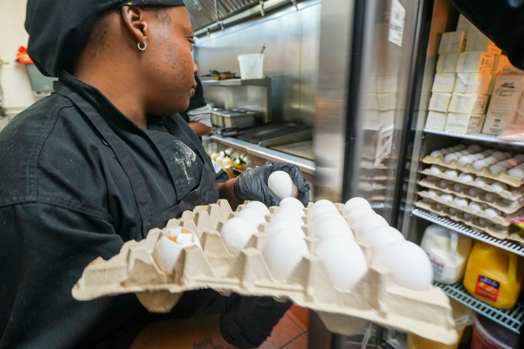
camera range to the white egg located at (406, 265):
26 cm
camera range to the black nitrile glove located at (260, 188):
47 cm
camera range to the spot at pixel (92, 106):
34 cm
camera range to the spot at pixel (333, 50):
48 cm
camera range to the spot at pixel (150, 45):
35 cm
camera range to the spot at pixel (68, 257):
28 cm
